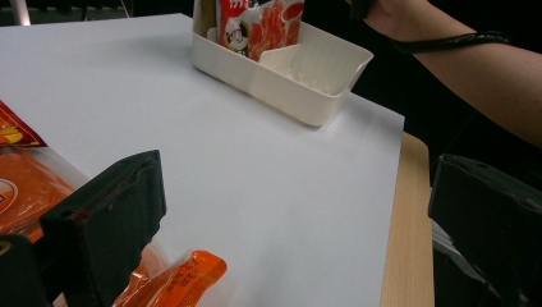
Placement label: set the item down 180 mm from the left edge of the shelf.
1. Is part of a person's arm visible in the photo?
Yes, at the upper right.
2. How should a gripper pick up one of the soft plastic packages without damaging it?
Grip it gently so that the packaging isn't crushed or torn.
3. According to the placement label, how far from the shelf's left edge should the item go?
The item should go 180 mm from the shelf's left edge.
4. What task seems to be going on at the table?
Sorting packaged items into a container
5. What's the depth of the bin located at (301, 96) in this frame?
34.0 cm.
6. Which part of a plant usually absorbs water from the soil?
The roots usually absorb water from the soil.
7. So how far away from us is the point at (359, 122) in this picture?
42.9 cm.
